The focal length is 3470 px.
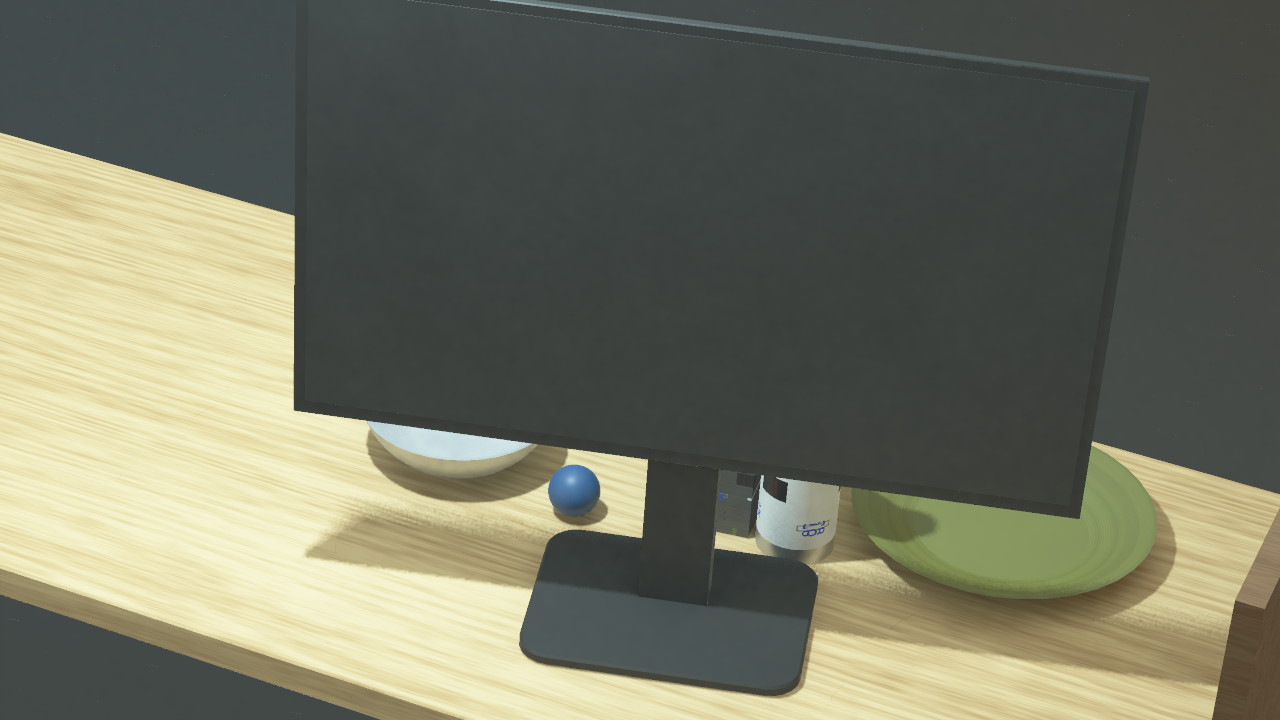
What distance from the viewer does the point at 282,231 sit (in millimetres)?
3176

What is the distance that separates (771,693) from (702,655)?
0.064 metres

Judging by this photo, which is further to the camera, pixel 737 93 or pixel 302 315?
pixel 302 315

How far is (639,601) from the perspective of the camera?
2.725 m

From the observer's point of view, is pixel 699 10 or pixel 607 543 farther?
pixel 699 10

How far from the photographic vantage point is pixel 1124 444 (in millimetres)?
4137

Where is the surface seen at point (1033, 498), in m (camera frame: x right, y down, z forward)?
(0.296, 0.104, 2.611)

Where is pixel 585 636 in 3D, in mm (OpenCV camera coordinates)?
(-42, 214, 2684)

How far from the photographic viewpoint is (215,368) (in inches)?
117.37

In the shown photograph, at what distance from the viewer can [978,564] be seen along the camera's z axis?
2.803 m

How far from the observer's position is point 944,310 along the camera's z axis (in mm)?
2534

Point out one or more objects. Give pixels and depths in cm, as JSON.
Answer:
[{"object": "monitor", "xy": [705, 282], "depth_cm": 255.3}]

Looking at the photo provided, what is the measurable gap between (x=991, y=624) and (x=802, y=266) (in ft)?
1.259

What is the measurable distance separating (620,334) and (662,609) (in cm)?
25.3

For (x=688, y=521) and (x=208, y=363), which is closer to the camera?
(x=688, y=521)

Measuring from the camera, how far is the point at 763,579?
9.052 feet

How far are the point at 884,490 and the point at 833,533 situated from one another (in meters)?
0.179

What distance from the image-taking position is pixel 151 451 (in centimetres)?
287.3
